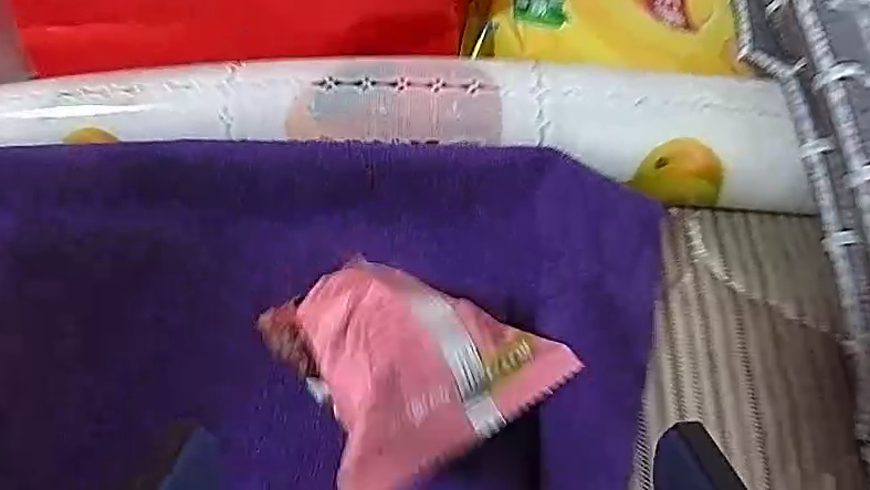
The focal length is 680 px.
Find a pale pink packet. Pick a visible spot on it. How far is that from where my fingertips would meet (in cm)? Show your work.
Where the fingertips would meet: at (441, 439), depth ≈ 12.9 cm
Pale pink packet: at (425, 373), depth ≈ 18.1 cm
Ahead = object depth − fingertip depth = 18.1 − 12.9 = 5.2 cm
Right of the fingertips ≈ -0.4 cm
Down from the fingertips ≈ -0.4 cm
Total distance = √(ahead² + right² + down²) = √(5.2² + (-0.4)² + (-0.4)²) = 5.2 cm
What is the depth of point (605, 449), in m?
0.19
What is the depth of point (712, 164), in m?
0.26
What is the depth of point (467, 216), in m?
0.26
